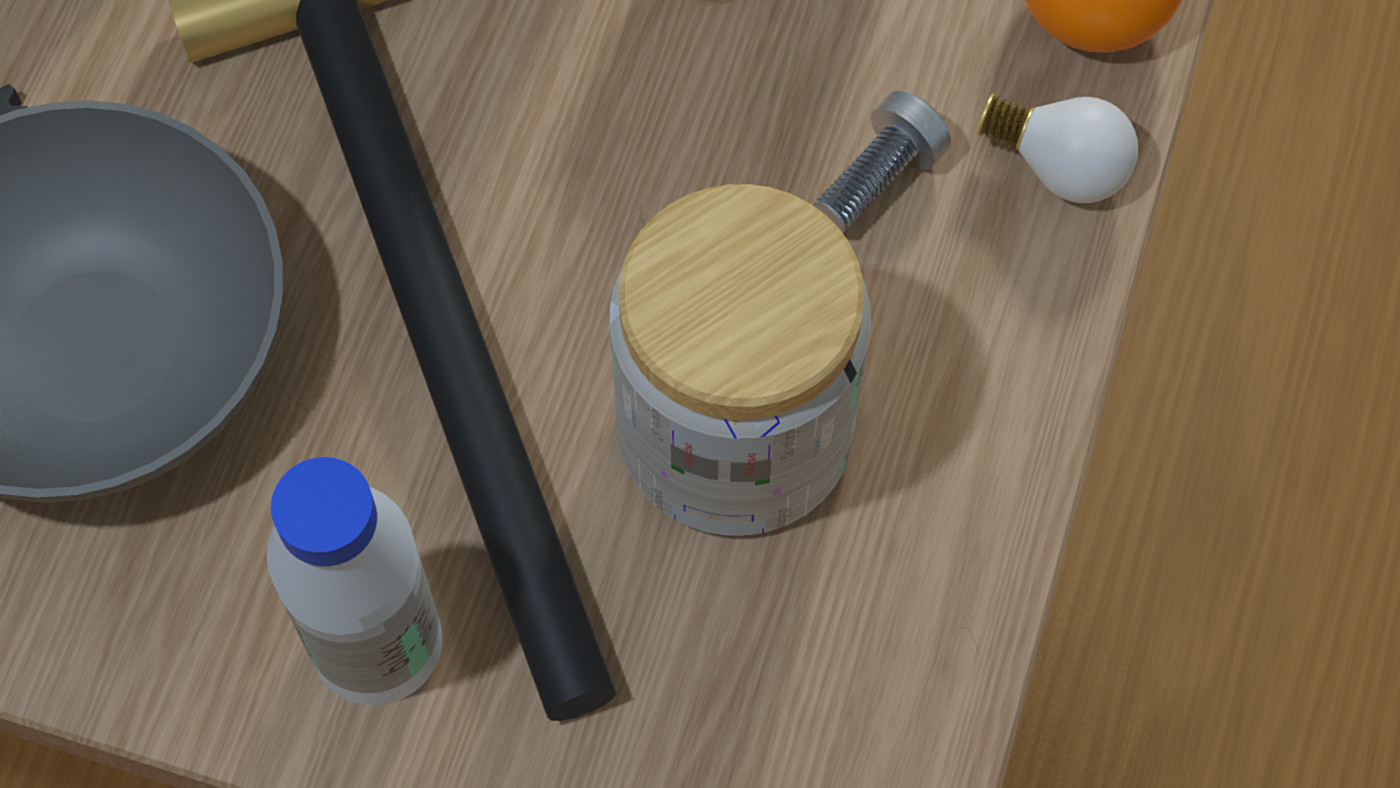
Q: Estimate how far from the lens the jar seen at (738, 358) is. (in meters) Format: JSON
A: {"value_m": 0.763}
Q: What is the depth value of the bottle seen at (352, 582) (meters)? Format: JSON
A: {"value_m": 0.741}
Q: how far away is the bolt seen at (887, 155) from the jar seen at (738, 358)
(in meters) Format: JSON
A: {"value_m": 0.166}
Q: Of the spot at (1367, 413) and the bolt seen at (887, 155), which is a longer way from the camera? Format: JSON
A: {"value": "spot at (1367, 413)"}
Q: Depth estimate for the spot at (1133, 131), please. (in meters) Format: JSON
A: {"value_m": 0.896}
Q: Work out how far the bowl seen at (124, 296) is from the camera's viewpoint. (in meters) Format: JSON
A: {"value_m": 0.897}
